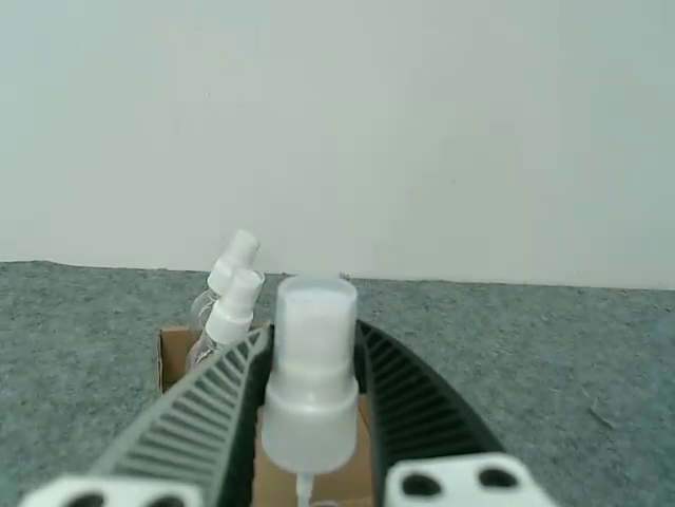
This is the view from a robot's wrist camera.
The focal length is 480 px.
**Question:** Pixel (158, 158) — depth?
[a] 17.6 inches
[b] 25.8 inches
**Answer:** a

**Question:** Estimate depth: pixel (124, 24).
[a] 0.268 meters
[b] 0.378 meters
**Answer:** b

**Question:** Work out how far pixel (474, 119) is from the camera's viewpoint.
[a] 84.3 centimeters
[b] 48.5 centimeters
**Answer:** b

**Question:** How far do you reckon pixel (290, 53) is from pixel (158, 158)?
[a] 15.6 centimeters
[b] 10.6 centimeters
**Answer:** a

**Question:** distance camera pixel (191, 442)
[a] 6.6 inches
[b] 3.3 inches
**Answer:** b

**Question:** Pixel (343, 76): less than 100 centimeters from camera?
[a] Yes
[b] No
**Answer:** a

